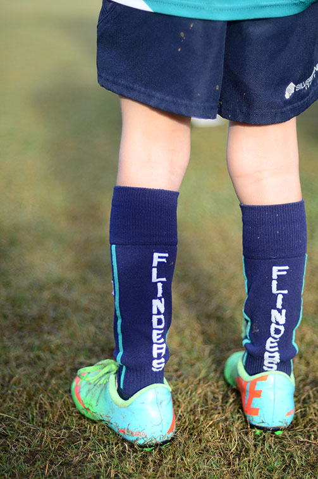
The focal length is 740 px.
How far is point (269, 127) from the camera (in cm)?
92.1
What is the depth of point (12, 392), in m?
1.07
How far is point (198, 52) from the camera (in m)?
0.85
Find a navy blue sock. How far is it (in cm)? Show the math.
Pixel: (142, 283)
Edge pixels: (138, 389), (144, 188)
Apparent size = √((144 − 138)² + (389 − 188)²) = 201 px
True size ≈ 25.4 cm
Depth = focal length × true size ÷ apparent size = 740 × 25.4 ÷ 201 = 93.5 cm
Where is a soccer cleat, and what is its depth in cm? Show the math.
Pixel: (122, 412)
Edge pixels: (74, 380), (174, 430)
Apparent size = √((174 − 74)² + (430 − 380)²) = 112 px
True size ≈ 14.6 cm
Depth = focal length × true size ÷ apparent size = 740 × 14.6 ÷ 112 = 96.5 cm
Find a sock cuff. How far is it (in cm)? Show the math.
Pixel: (143, 217)
Edge pixels: (110, 215), (176, 218)
Apparent size = √((176 − 110)² + (218 − 215)²) = 66 px
True size ≈ 8.2 cm
Depth = focal length × true size ÷ apparent size = 740 × 8.2 ÷ 66 = 91.9 cm
